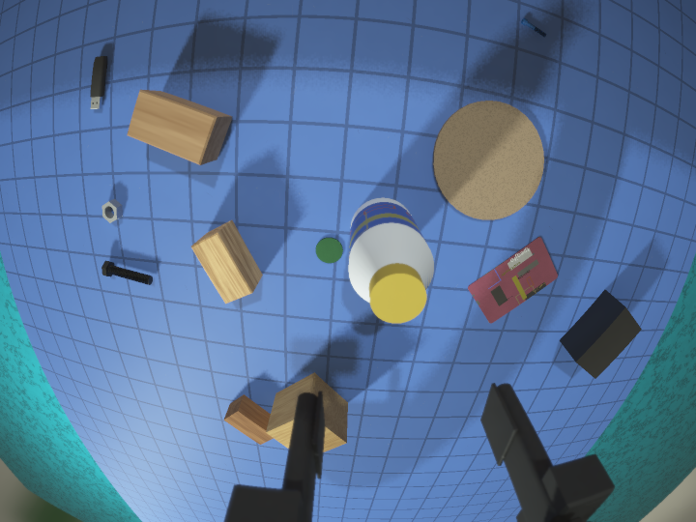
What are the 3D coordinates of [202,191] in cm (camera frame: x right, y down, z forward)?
(-12.6, -6.0, 27.4)

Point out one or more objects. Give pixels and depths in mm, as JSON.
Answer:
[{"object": "block", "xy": [227, 262], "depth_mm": 260}, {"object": "coaster", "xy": [488, 159], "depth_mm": 254}, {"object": "bottle", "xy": [390, 260], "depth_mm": 185}, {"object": "coin", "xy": [329, 249], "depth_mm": 291}, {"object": "cube", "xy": [287, 409], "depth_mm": 321}, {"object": "bolt", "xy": [533, 27], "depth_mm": 206}]

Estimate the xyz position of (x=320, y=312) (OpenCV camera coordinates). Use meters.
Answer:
(-0.026, 0.049, 0.318)

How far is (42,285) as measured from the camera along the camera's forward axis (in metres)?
0.320

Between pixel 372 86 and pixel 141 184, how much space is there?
22.2 cm

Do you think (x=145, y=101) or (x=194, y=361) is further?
(x=194, y=361)

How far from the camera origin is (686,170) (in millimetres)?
243

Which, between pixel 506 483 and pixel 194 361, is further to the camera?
pixel 506 483

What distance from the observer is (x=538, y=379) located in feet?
1.159

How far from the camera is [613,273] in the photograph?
0.296 metres

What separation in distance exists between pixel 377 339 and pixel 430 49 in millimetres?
266

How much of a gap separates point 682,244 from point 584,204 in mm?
194

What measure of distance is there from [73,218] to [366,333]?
1.111 ft

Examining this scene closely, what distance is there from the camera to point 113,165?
0.263 m

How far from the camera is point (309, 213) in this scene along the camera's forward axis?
0.281 meters

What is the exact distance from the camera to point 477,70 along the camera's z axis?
229 millimetres

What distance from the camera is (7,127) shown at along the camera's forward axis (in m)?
0.238

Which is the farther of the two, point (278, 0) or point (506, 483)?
point (506, 483)
